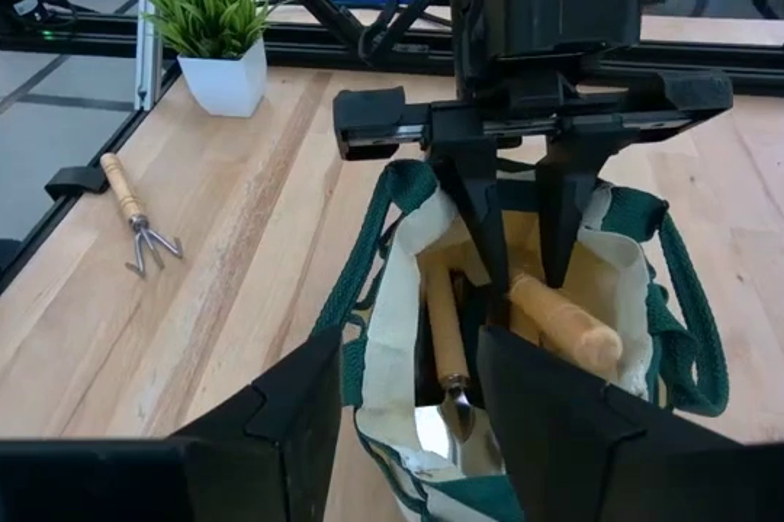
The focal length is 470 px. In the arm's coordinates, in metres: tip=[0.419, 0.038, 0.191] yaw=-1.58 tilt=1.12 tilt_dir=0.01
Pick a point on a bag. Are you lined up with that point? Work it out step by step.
Bag: pixel (434, 487)
Going straight down, the gripper lands at: (403, 448)
Error right in the picture ≈ 0.009 m
Error up in the picture ≈ -0.011 m
Picture right, in the arm's axes = (cos(yaw), sin(yaw)) = (cos(-1.58), sin(-1.58)) = (-0.009, -1.000)
Picture up, in the arm's axes = (-sin(yaw), cos(yaw)) = (1.000, -0.009)
Move = error right * picture right + error up * picture up = 0.009 * (-0.009, -1.000) + (-0.011) * (1.000, -0.009) = (-0.011, -0.009) m
New position = tip + move = (0.419, 0.038) + (-0.011, -0.009) = (0.408, 0.029) m
Length of the move = sqrt((-0.011)^2 + (-0.009)^2) = 0.014 m
Lined up (within 0.02 m)? 0.014 < 0.02, so yes
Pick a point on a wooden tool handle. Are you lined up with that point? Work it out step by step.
Wooden tool handle: pixel (131, 205)
Going straight down, the gripper lands at: (403, 448)
Error right in the picture ≈ -0.215 m
Error up in the picture ≈ 0.251 m
Picture right, in the arm's axes = (cos(yaw), sin(yaw)) = (cos(-1.58), sin(-1.58)) = (-0.009, -1.000)
Picture up, in the arm's axes = (-sin(yaw), cos(yaw)) = (1.000, -0.009)
Move = error right * picture right + error up * picture up = -0.215 * (-0.009, -1.000) + 0.251 * (1.000, -0.009) = (0.253, 0.213) m
New position = tip + move = (0.419, 0.038) + (0.253, 0.213) = (0.672, 0.251) m
Length of the move = sqrt(0.253^2 + 0.213^2) = 0.331 m
Lined up (within 0.02 m)? 0.331 >= 0.02, so no
